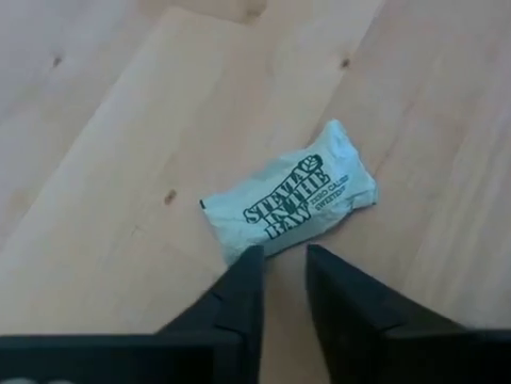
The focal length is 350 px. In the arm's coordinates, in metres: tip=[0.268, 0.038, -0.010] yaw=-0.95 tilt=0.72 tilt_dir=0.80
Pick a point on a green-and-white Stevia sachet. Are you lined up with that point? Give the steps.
Green-and-white Stevia sachet: at (314, 185)
Where the gripper would land if it went straight down: (281, 256)
Error right in the picture ≈ 0.012 m
Error up in the picture ≈ 0.022 m
Picture right, in the arm's axes = (cos(yaw), sin(yaw)) = (cos(-0.95), sin(-0.95)) = (0.582, -0.813)
Picture up, in the arm's axes = (-sin(yaw), cos(yaw)) = (0.813, 0.582)
Move = error right × picture right + error up × picture up = 0.012 × (0.582, -0.813) + 0.022 × (0.813, 0.582) = (0.025, 0.003) m
Target = tip + move = (0.268, 0.038) + (0.025, 0.003) = (0.293, 0.041) m
Distance to move = √(0.025² + 0.003²) = 0.025 m
Lined up (within 0.02 m)? 0.025 ≥ 0.02, so no
